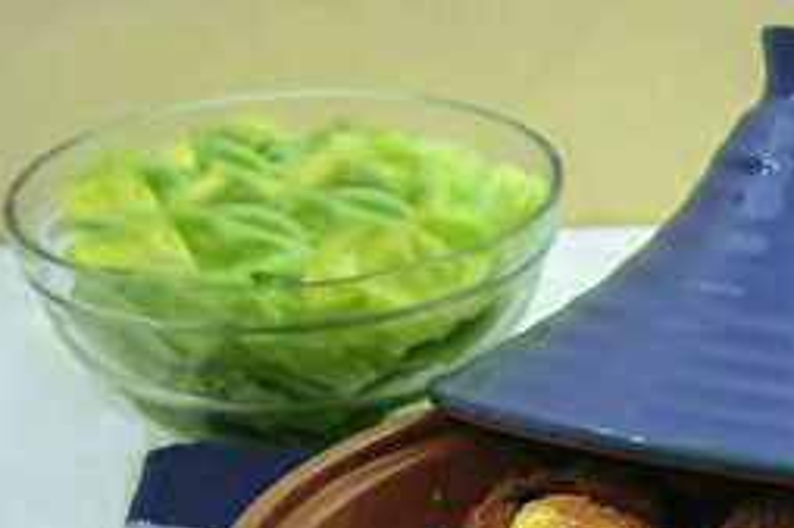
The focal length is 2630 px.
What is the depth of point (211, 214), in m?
0.951
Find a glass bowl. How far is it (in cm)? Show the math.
Pixel: (286, 323)
Edge pixels: (48, 304), (542, 260)
Span in pixels = sqrt((542 - 48)**2 + (304 - 260)**2) = 496 px
Physical span ~ 18.2 cm
Depth = focal length * physical span / span in pixels = 2630 * 18.2 / 496 = 96.5 cm
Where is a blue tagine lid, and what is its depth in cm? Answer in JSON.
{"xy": [783, 323], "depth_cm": 84.1}
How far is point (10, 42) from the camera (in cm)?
124.7
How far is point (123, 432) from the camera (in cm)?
108.9
